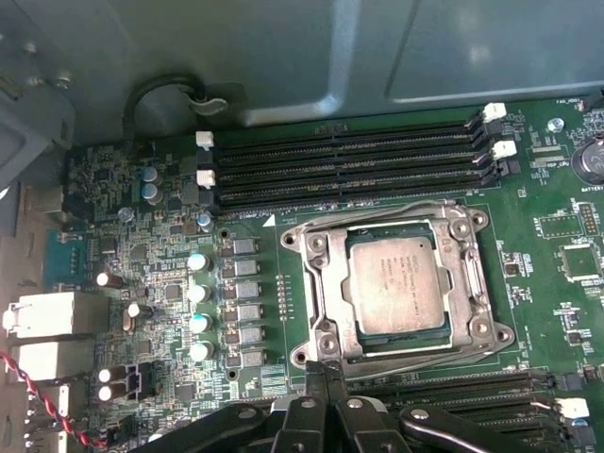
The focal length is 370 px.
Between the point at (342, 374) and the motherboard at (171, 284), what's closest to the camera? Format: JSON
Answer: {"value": "point at (342, 374)"}
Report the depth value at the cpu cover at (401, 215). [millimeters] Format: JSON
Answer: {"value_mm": 184}
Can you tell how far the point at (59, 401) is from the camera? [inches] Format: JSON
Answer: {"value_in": 6.1}
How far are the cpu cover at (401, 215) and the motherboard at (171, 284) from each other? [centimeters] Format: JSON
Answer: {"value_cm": 11.7}
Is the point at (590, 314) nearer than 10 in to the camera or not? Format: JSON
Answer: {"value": true}
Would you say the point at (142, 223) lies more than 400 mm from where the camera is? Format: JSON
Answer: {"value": false}
